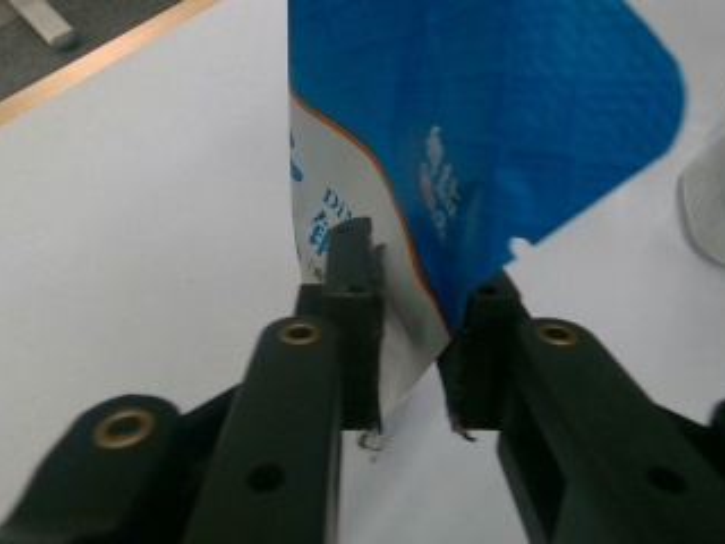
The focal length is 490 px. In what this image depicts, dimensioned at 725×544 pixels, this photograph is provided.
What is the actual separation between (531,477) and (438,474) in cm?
14.5

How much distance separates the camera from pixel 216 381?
22.3 centimetres

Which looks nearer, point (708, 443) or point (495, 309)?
point (708, 443)

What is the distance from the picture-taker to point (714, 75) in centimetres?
32.2

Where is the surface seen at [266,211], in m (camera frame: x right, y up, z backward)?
(-0.052, 0.032, -0.265)

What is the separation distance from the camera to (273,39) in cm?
32.6

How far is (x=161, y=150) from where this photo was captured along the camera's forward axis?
28.0 centimetres

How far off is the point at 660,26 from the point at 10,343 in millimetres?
443

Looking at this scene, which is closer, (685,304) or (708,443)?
(708,443)

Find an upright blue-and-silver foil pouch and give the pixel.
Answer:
(476, 125)

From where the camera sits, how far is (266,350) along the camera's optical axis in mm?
74

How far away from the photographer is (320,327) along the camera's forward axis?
80 mm

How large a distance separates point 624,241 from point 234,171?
8.59 inches

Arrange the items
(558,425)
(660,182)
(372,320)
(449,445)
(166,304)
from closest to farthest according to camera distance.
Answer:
1. (558,425)
2. (372,320)
3. (449,445)
4. (166,304)
5. (660,182)

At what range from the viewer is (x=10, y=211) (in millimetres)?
258

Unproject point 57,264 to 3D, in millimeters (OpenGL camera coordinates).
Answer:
(-153, 4, -246)

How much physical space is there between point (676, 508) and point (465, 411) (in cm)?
4.4

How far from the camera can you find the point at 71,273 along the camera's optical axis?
0.799 feet
